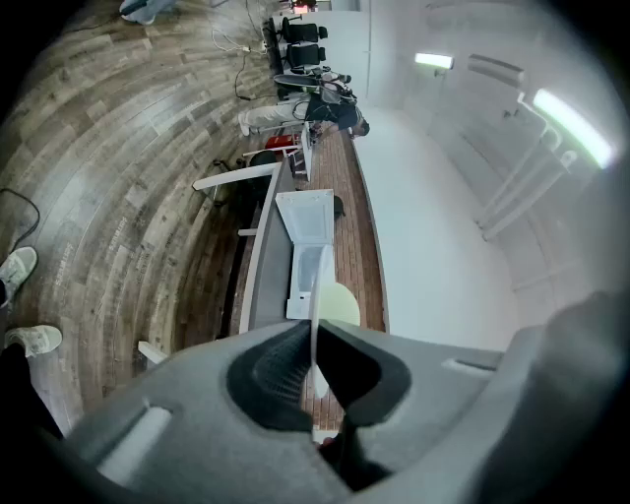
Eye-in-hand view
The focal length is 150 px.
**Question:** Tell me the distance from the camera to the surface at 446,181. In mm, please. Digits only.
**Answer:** 1558

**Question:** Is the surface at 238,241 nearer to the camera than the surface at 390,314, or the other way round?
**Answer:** surface at 390,314

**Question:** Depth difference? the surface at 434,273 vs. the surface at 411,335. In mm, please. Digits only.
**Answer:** 176

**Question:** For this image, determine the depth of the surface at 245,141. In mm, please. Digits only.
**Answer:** 1504

